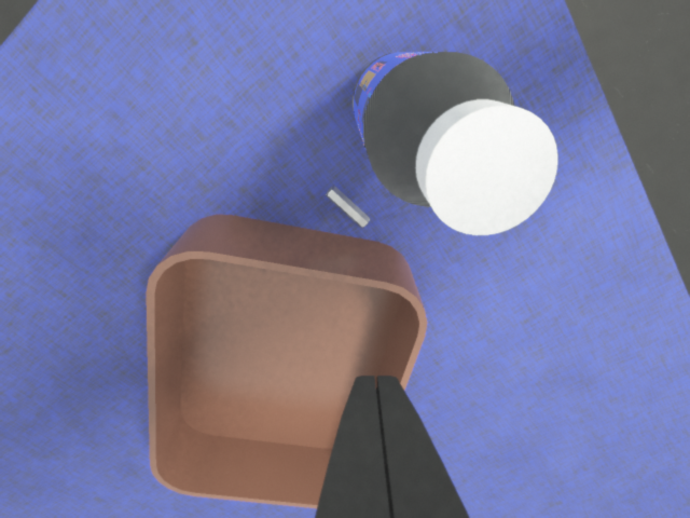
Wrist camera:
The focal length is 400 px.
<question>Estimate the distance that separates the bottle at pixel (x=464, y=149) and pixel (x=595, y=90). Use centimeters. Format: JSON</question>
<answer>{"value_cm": 20.4}</answer>
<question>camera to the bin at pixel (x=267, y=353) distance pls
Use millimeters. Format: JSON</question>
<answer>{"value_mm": 315}</answer>
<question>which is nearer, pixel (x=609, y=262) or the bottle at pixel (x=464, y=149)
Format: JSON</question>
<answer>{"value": "bottle at pixel (x=464, y=149)"}</answer>
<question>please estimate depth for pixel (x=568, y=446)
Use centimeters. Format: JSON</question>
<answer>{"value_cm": 38.0}</answer>
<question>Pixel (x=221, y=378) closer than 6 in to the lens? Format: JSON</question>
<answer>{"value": false}</answer>
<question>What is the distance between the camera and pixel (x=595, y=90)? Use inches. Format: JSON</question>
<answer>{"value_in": 9.2}</answer>
